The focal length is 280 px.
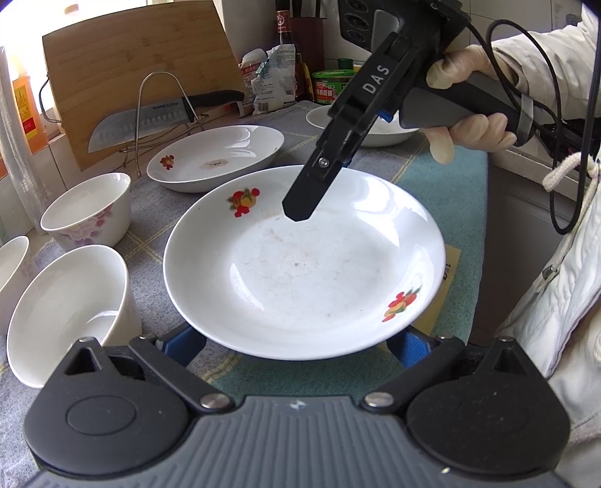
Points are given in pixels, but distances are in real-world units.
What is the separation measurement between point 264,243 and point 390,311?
0.101 m

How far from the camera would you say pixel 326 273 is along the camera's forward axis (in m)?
0.181

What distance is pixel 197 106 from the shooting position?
1.321 ft

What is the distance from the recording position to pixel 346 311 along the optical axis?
0.158 m

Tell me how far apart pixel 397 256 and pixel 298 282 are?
68 millimetres

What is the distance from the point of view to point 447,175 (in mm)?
313

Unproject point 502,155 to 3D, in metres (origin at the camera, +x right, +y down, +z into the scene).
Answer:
(0.425, -0.198, 0.442)

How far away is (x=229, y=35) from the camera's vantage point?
48.8cm

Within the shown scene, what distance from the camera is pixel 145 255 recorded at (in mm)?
231

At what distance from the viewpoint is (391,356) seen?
15.1 centimetres

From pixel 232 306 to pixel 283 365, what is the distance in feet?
0.147

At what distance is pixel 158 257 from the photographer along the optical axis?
229mm

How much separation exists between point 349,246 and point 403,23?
0.161 m

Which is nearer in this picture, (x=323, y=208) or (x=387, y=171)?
(x=323, y=208)

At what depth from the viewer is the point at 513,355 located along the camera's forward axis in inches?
2.74

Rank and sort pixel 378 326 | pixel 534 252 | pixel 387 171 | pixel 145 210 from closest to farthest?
1. pixel 378 326
2. pixel 145 210
3. pixel 387 171
4. pixel 534 252

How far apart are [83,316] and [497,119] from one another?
0.338 metres

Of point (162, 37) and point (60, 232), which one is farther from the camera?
point (162, 37)

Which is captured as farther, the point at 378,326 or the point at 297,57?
the point at 297,57

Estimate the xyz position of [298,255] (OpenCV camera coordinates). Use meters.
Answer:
(0.000, 0.003, 0.193)

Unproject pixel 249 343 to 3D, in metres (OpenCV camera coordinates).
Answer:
(-0.022, 0.042, 0.122)

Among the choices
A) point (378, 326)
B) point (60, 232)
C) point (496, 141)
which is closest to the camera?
point (378, 326)

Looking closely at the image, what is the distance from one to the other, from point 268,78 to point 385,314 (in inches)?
22.00
